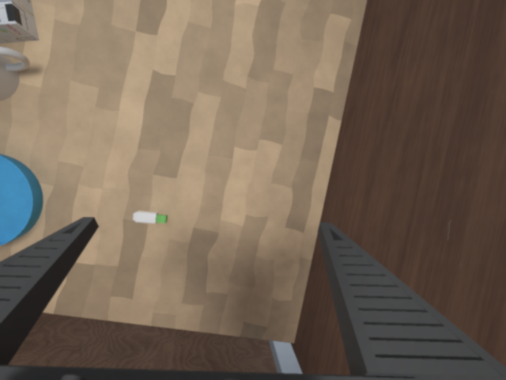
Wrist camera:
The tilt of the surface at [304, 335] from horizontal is 90°.
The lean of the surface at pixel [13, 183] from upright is 90°.
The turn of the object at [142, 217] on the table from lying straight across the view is 6°.
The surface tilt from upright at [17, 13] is 1°.
